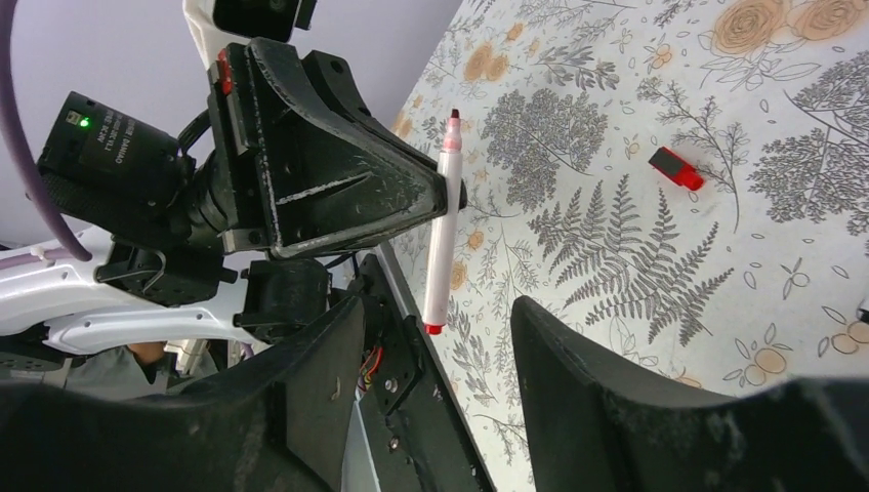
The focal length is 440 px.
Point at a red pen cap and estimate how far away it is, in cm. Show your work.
Pixel: (676, 167)
Edge pixels: (655, 153), (700, 187)
Size in the image = sqrt((700 - 655)^2 + (187 - 153)^2) = 56 px
Real size: about 3.4 cm
Distance from the camera = focal length * real size / size in the image = 440 * 3.4 / 56 = 26.7 cm
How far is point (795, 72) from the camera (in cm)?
23.5
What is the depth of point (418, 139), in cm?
55.5
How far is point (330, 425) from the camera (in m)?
0.103
